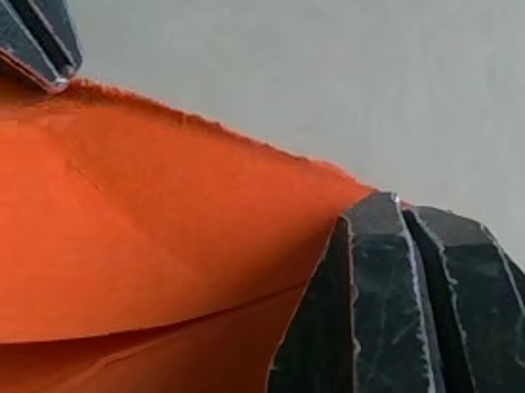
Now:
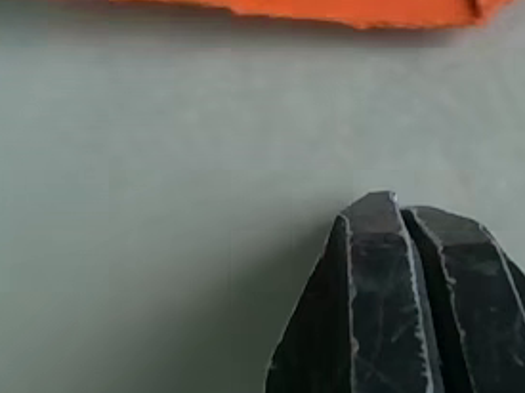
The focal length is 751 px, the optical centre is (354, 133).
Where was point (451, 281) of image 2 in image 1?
on the gripper
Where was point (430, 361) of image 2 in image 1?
on the gripper
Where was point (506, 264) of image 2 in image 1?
on the gripper
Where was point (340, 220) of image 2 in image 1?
on the gripper
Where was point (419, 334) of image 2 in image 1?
on the gripper
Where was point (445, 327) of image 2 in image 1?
on the gripper
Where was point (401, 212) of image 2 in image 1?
on the gripper
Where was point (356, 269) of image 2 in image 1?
on the gripper
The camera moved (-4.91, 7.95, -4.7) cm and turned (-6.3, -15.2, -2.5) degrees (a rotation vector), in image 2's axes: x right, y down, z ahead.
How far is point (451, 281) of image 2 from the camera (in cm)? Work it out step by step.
Match in image 1: it moves with the camera, so can't triangulate
Depth ≈ 7.3 cm
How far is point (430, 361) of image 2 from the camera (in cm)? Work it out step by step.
Match in image 1: it moves with the camera, so can't triangulate
Depth ≈ 6.5 cm
